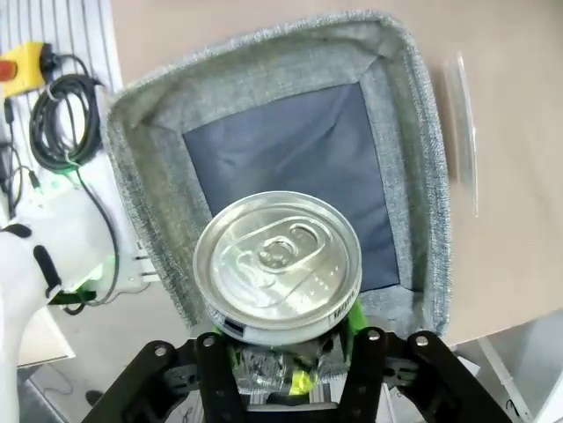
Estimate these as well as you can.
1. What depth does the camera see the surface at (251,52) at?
206 mm
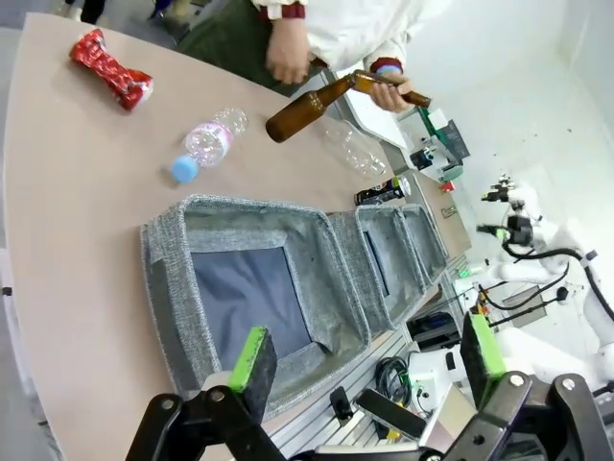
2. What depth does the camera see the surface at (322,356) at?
502 mm
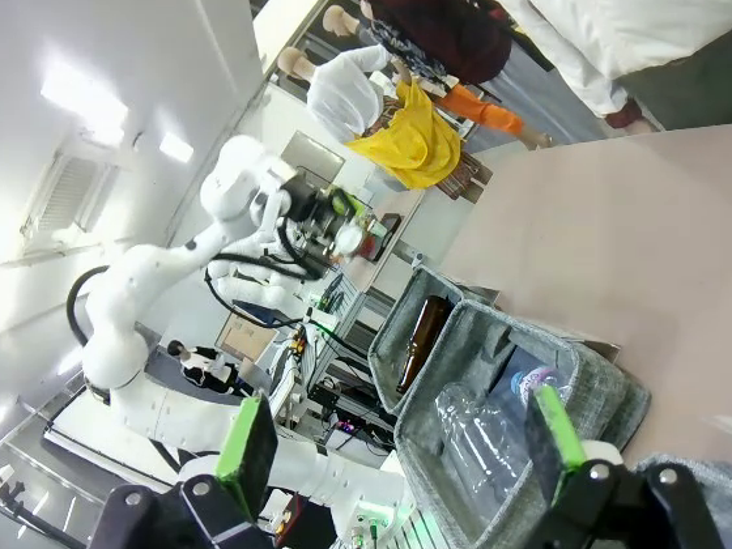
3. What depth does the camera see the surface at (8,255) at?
2243 mm
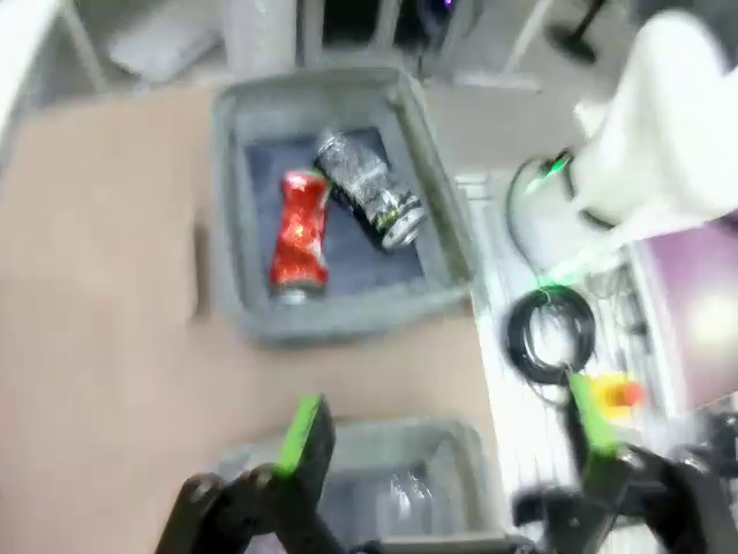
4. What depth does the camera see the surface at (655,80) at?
312 mm
